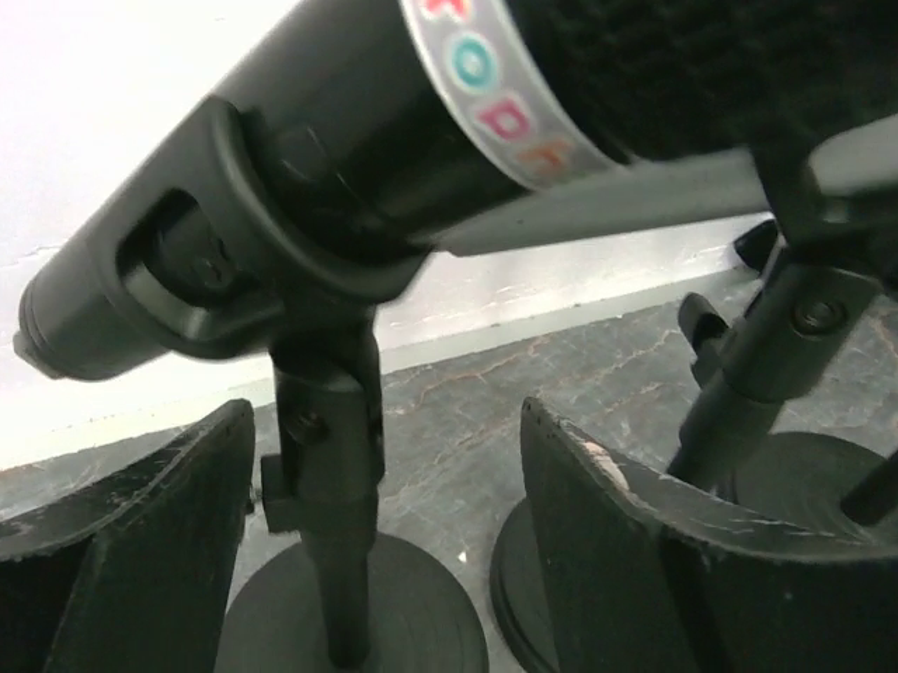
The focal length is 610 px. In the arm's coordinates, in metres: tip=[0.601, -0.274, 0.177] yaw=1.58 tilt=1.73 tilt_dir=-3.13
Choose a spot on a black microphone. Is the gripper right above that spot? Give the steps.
Black microphone: pixel (407, 111)
Spot straight below the gripper: (378, 645)
Offset right in the image ≈ 0.001 m
Offset up in the image ≈ -0.022 m, ignoring height (the point only appears above the landing spot because of the viewpoint)
Image right, in the arm's axes = (cos(yaw), sin(yaw)) = (cos(1.58), sin(1.58)) = (-0.009, 1.000)
Image up, in the arm's axes = (-sin(yaw), cos(yaw)) = (-1.000, -0.009)
Move = offset right · image right + offset up · image up = 0.001 · (-0.009, 1.000) + (-0.022) · (-1.000, -0.009) = (0.022, 0.001) m
Target = tip + move = (0.601, -0.274) + (0.022, 0.001) = (0.623, -0.273) m
Length of the move = √(0.022² + 0.001²) = 0.022 m
Lined up (within 0.02 m)? 0.022 ≥ 0.02, so no
